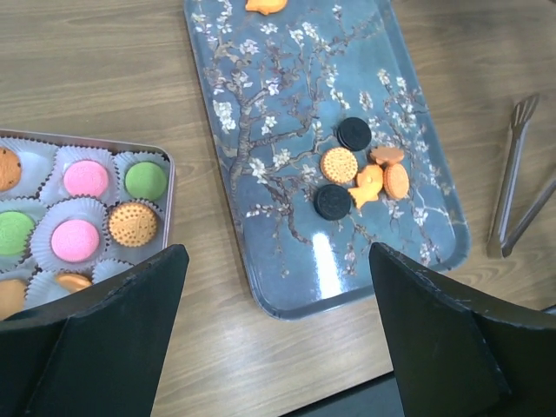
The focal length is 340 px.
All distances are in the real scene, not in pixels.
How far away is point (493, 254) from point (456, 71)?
0.294 meters

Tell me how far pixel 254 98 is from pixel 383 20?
0.255 metres

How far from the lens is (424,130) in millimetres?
490

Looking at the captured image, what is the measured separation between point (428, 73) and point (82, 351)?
582 millimetres

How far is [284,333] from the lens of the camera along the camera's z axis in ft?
1.297

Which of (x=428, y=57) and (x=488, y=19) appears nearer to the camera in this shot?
(x=428, y=57)

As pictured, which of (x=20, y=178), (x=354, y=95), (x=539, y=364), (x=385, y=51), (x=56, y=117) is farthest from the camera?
(x=385, y=51)

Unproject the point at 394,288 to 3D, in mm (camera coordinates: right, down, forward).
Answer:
(40, 27, 119)

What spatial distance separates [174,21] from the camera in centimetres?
43.9

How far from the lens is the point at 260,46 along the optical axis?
456 mm

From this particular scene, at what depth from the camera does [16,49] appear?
38.5cm

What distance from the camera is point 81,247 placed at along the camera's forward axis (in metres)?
0.347

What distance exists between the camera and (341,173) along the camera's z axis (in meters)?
0.432

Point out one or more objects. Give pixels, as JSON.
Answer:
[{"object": "shallow metal tin", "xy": [168, 187]}]

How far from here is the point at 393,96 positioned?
1.617 feet

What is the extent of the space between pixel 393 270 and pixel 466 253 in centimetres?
39.8

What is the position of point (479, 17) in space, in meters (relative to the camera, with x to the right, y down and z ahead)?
(0.342, -0.332, 0.577)

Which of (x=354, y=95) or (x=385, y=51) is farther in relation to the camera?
(x=385, y=51)
